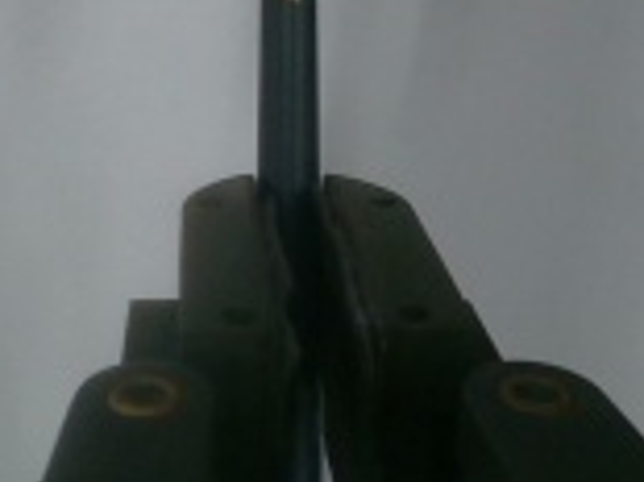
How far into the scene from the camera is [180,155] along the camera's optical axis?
175mm

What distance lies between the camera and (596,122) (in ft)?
0.651

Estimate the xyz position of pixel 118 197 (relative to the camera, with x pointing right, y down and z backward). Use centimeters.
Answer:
(-3.9, -0.8, -17.0)

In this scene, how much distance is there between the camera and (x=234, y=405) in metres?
0.074

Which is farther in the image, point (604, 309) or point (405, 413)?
point (604, 309)

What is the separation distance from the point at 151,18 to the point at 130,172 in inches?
1.33

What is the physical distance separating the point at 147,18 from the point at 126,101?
1.9 centimetres

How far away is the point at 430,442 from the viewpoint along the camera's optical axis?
3.06 inches

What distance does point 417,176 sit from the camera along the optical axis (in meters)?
0.186

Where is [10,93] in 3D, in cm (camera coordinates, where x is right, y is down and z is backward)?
(-6.1, -2.9, -17.0)

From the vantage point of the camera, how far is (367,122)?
187 millimetres

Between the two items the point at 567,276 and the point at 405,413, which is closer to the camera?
the point at 405,413

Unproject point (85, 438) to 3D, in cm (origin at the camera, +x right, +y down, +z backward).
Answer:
(-1.7, 1.4, -6.4)

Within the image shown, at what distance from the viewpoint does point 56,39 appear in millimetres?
175

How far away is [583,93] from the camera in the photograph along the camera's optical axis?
200 mm

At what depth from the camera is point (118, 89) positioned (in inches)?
6.91

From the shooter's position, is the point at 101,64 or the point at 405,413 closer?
the point at 405,413

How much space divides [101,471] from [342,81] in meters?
0.137

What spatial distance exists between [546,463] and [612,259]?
13.4cm

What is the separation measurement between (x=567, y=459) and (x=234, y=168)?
4.80 inches
